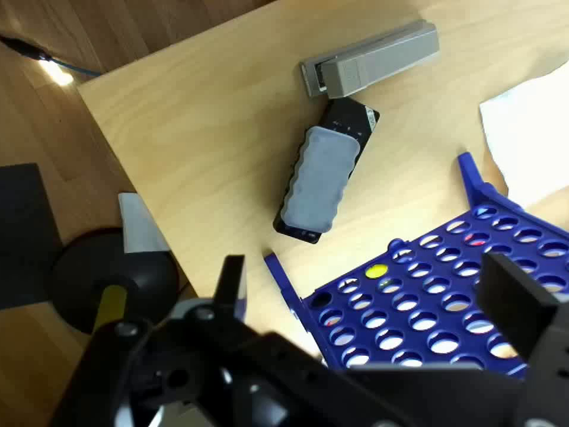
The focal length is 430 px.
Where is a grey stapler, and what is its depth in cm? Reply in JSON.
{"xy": [374, 59], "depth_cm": 40.2}
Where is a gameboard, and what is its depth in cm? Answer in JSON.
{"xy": [420, 296], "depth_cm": 41.5}
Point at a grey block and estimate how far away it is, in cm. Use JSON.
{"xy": [321, 178], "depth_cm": 43.9}
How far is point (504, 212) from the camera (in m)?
0.473
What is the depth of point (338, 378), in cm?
8.4
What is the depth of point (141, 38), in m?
1.062
